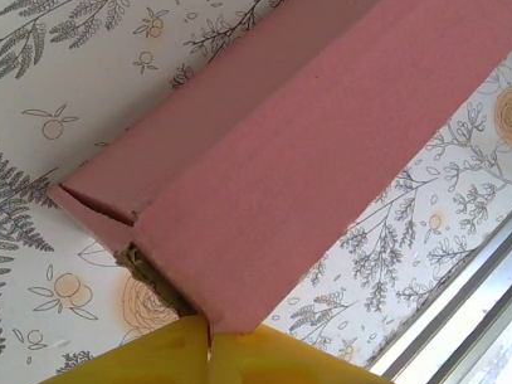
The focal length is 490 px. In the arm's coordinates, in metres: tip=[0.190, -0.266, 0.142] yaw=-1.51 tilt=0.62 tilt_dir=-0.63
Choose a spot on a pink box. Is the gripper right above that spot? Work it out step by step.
Pink box: at (233, 186)
Spot straight below the gripper: (84, 243)
Offset right in the image: about 0.004 m
Offset up in the image: about 0.029 m
Image right, in the arm's axes = (cos(yaw), sin(yaw)) = (cos(-1.51), sin(-1.51)) = (0.061, -0.998)
Image up, in the arm's axes = (-sin(yaw), cos(yaw)) = (0.998, 0.061)
Move = offset right * image right + offset up * image up = 0.004 * (0.061, -0.998) + 0.029 * (0.998, 0.061) = (0.029, -0.002) m
Target = tip + move = (0.190, -0.266) + (0.029, -0.002) = (0.219, -0.268) m
Distance to move = sqrt(0.029^2 + (-0.002)^2) = 0.029 m
Lined up (within 0.02 m)? 0.029 >= 0.02, so no
